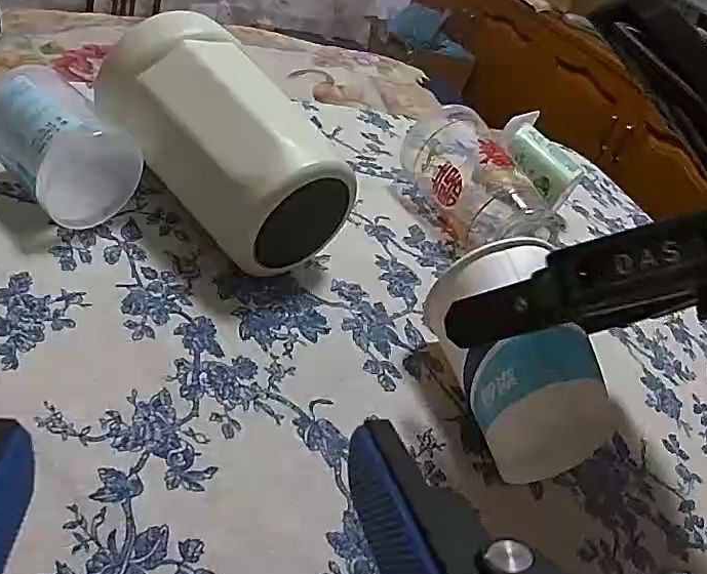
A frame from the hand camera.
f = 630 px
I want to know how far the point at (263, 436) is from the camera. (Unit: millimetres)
227 mm.
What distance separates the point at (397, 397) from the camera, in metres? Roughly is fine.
0.27 m.
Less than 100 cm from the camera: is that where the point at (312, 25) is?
No.
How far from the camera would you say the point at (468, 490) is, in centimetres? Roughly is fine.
24 cm.
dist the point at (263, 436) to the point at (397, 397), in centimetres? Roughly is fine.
7 cm.
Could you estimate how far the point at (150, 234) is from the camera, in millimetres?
295 mm.
